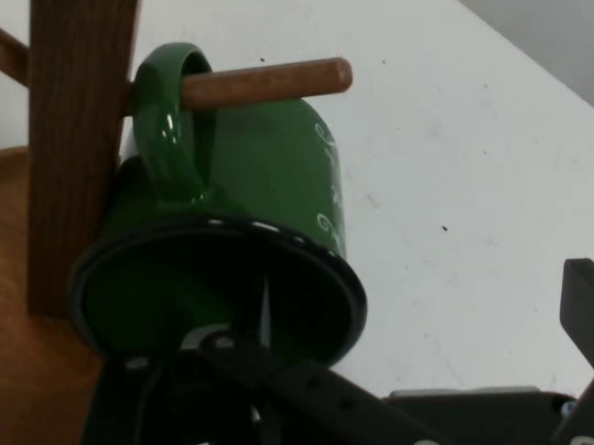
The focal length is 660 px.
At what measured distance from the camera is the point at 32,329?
25.8 centimetres

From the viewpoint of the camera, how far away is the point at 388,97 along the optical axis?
0.447m

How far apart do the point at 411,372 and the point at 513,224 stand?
0.139 m

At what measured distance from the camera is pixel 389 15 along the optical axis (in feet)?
1.654

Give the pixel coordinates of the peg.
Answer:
[261, 85]

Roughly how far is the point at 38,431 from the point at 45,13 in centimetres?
14.8

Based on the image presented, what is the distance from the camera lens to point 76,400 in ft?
0.812

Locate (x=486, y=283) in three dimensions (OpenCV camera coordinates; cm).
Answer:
(10.5, 3.4, 37.3)

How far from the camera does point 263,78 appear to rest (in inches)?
6.69

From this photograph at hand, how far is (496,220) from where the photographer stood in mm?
409

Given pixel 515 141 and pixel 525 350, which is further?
pixel 515 141

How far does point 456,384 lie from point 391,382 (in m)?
0.035

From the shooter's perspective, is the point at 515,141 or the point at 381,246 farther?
the point at 515,141

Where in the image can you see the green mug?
[246, 219]

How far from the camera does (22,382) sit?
246 millimetres

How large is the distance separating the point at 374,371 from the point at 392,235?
87 mm

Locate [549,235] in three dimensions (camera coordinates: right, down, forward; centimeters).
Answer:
(15.7, 0.8, 41.7)

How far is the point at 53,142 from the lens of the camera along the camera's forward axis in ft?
0.635

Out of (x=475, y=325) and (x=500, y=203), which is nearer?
(x=475, y=325)
